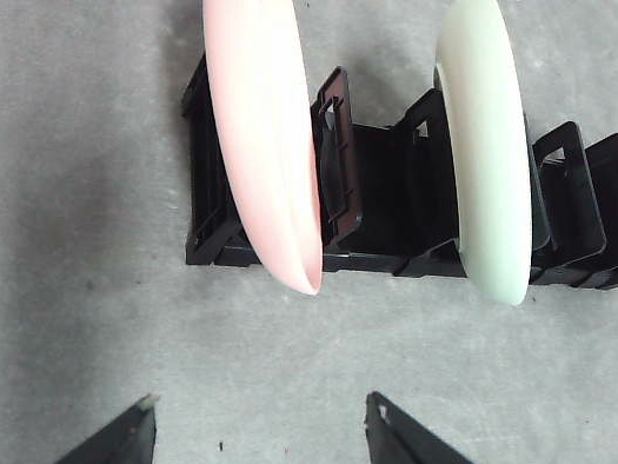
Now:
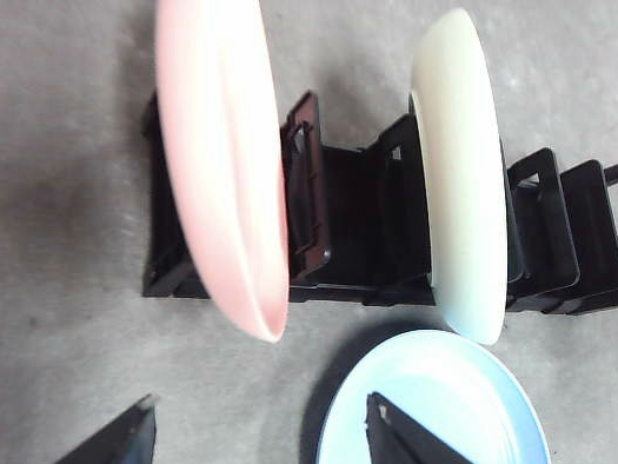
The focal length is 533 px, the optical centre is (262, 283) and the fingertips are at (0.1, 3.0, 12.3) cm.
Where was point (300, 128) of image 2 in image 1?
[331, 104]
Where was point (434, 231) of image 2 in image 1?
[462, 194]
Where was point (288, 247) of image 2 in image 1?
[321, 218]
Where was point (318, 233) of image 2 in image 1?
[350, 199]
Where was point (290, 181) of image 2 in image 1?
[321, 156]
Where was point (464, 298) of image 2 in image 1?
[490, 260]
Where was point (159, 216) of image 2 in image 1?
[199, 189]
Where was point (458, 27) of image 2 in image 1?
[481, 1]
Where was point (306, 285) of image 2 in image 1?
[338, 253]
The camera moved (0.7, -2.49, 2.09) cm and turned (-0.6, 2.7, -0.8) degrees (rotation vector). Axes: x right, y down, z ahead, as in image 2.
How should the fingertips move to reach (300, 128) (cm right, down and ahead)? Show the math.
Same point in image 1: (331, 104)
Lens distortion: small
Without the rotation = (331, 104) rotated by (0.6, -2.7, 0.8) degrees = (308, 100)
Parallax in y = 100 − 128 = -28 px
Pixels from centre = 100 − 283 = -183 px
Depth = (focal length × move down − pixels from centre × move ahead) / parallax = (533 × (-2.49) − (-183) × 2.09) / (-28) = (-1327.17 − (-382.47)) / (-28) = -944.7 / (-28) = 33.7 cm
Right of the camera = (x − centre x) × depth / focal length = (300 − 262) × 33.7 / 533 = 2.4 cm
Down from the camera = (y − centre y) × depth / focal length = (128 − 283) × 33.7 / 533 = -9.8 cm
Offset = (right, down, depth) − fingertips = (2.4, -9.8, 33.7) − (0.1, 3.0, 12.3) = (2.3, -12.8, 21.4) cm
If I closed now, would that point be between the fingertips? no
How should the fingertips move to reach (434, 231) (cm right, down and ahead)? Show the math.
Same point in image 1: (462, 194)
Lens distortion: small
Without the rotation = (462, 194) rotated by (0.6, -2.7, 0.8) degrees = (435, 192)
Parallax in y = 192 − 231 = -39 px
Pixels from centre = 192 − 283 = -91 px
Depth = (focal length × move down − pixels from centre × move ahead) / parallax = (533 × (-2.49) − (-91) × 2.09) / (-39) = (-1327.17 − (-190.19)) / (-39) = -1136.98 / (-39) = 29.2 cm
Right of the camera = (x − centre x) × depth / focal length = (434 − 262) × 29.2 / 533 = 9.4 cm
Down from the camera = (y − centre y) × depth / focal length = (231 − 283) × 29.2 / 533 = -2.8 cm
Offset = (right, down, depth) − fingertips = (9.4, -2.8, 29.2) − (0.1, 3.0, 12.3) = (9.3, -5.8, 16.9) cm
If I closed now, would that point be between the fingertips? no
